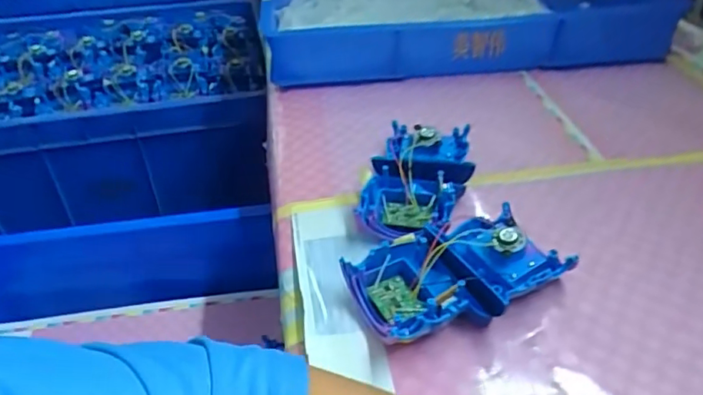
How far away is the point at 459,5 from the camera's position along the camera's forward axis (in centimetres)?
84.7

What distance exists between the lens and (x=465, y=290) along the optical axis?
395 mm

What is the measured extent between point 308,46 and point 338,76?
0.060 meters

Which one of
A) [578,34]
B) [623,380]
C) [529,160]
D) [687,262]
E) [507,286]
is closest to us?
[623,380]

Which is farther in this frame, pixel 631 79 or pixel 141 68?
pixel 141 68

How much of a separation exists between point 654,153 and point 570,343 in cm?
28.0

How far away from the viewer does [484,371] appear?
15.24 inches

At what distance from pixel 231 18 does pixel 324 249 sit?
27.88 inches

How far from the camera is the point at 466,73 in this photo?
710 mm

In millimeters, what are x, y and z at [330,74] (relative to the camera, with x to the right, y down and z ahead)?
(-27, -156, 704)

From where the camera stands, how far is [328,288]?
45.2 centimetres

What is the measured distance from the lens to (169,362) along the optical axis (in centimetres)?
25.7

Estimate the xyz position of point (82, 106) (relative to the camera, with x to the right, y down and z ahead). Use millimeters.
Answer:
(-390, -132, 808)

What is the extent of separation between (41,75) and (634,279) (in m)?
0.926

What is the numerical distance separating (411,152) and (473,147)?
70 mm

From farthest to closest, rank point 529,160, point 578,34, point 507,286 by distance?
1. point 578,34
2. point 529,160
3. point 507,286

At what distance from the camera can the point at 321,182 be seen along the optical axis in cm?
57.2

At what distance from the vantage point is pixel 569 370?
38.1cm

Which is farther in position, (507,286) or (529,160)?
(529,160)

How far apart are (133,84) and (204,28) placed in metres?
0.248

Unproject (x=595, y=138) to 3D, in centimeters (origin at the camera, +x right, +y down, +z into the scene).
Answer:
(26.3, -6.3, 60.0)

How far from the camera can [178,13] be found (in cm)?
104.1
